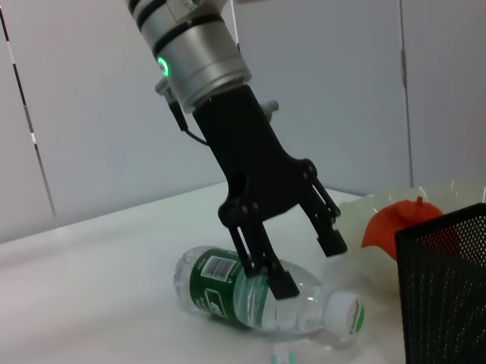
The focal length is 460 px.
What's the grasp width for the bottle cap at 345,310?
2.9 centimeters
